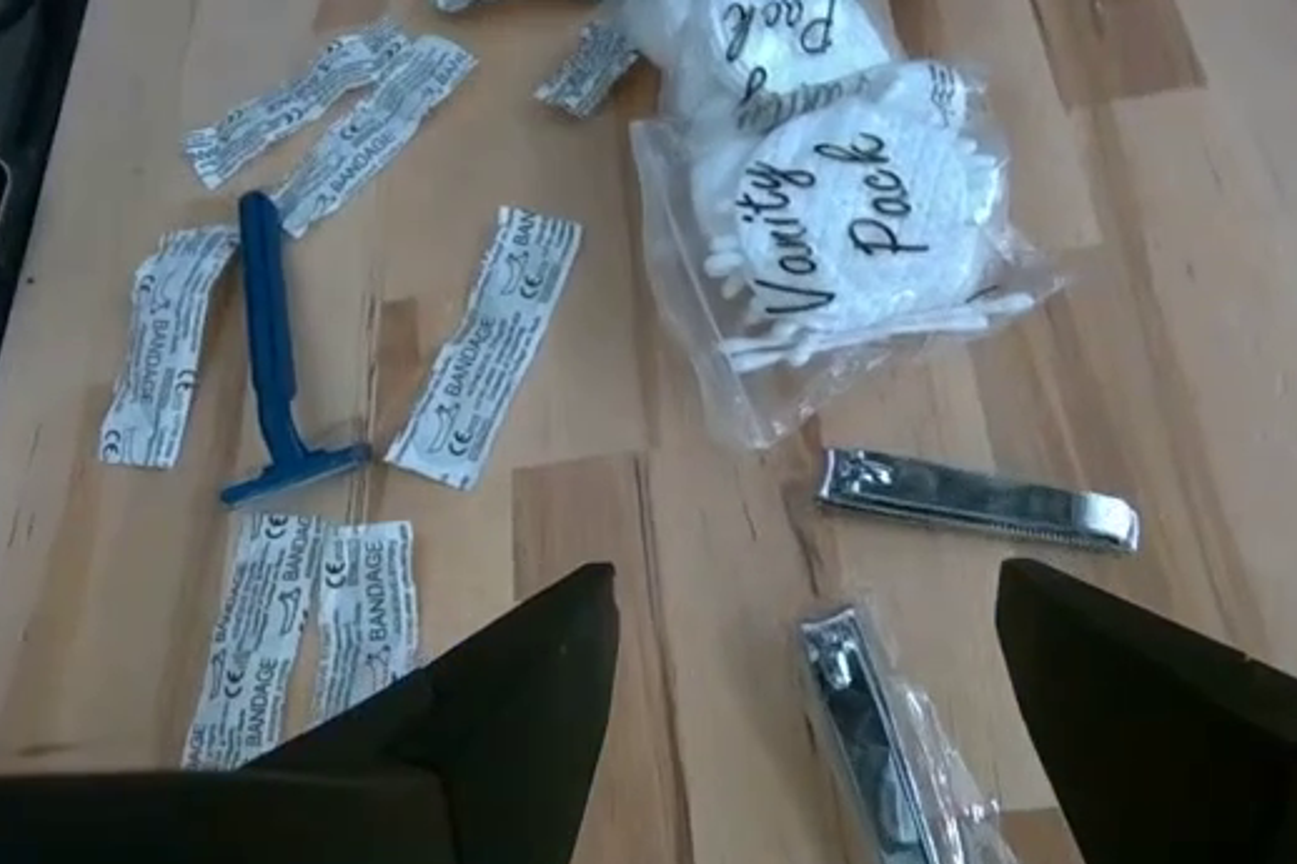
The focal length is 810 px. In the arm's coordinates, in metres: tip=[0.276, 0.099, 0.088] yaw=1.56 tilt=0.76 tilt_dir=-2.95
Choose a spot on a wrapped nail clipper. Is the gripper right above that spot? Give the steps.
Wrapped nail clipper: at (880, 750)
Going straight down, the gripper lands at: (863, 668)
Offset right in the picture ≈ 0.003 m
Offset up in the picture ≈ -0.018 m
Picture right, in the arm's axes = (cos(yaw), sin(yaw)) = (cos(1.56), sin(1.56)) = (0.011, 1.000)
Picture up, in the arm's axes = (-sin(yaw), cos(yaw)) = (-1.000, 0.011)
Move = offset right × picture right + offset up × picture up = 0.003 × (0.011, 1.000) + (-0.018) × (-1.000, 0.011) = (0.018, 0.003) m
Target = tip + move = (0.276, 0.099) + (0.018, 0.003) = (0.294, 0.102) m
Length of the move = √(0.018² + 0.003²) = 0.018 m
Lined up (within 0.02 m)? 0.018 < 0.02, so yes
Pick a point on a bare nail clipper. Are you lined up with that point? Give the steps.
Bare nail clipper: at (980, 504)
Going straight down, the gripper lands at: (863, 668)
Offset right in the picture ≈ 0.031 m
Offset up in the picture ≈ 0.039 m
Picture right, in the arm's axes = (cos(yaw), sin(yaw)) = (cos(1.56), sin(1.56)) = (0.011, 1.000)
Picture up, in the arm's axes = (-sin(yaw), cos(yaw)) = (-1.000, 0.011)
Move = offset right × picture right + offset up × picture up = 0.031 × (0.011, 1.000) + 0.039 × (-1.000, 0.011) = (-0.039, 0.031) m
Target = tip + move = (0.276, 0.099) + (-0.039, 0.031) = (0.237, 0.130) m
Length of the move = √((-0.039)² + 0.031²) = 0.050 m
Lined up (within 0.02 m)? 0.050 ≥ 0.02, so no
